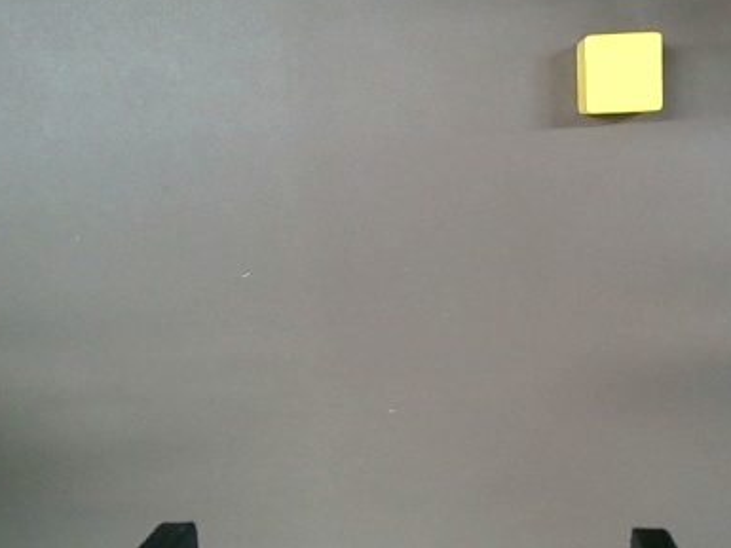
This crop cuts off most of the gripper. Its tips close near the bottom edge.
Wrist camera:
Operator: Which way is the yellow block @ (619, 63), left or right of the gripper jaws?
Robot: Hmm, right.
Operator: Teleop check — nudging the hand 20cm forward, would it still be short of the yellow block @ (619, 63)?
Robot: Yep
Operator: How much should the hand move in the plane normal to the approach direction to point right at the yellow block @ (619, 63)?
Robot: It's 10.9cm right and 16.1cm up in the gripper's frame.
